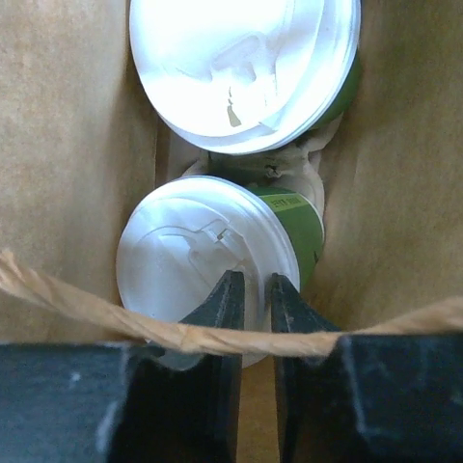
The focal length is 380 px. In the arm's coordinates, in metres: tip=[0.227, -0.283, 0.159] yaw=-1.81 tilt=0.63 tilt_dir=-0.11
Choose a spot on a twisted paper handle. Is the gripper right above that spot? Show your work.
Twisted paper handle: at (188, 338)
Spot straight below the gripper: (256, 279)
Offset right in the image ≈ -0.007 m
Offset up in the image ≈ 0.014 m (measured parallel to the ground, though from here the point appears below the landing spot)
Image right, in the arm's axes = (cos(yaw), sin(yaw)) = (cos(-1.81), sin(-1.81)) = (-0.237, -0.972)
Image up, in the arm's axes = (-sin(yaw), cos(yaw)) = (0.972, -0.237)
Move = offset right · image right + offset up · image up = -0.007 · (-0.237, -0.972) + 0.014 · (0.972, -0.237) = (0.015, 0.003) m
Goal = tip + move = (0.227, -0.283) + (0.015, 0.003) = (0.242, -0.280) m
Distance to move = √(0.015² + 0.003²) = 0.015 m
Lined up (within 0.02 m)? 0.015 < 0.02, so yes
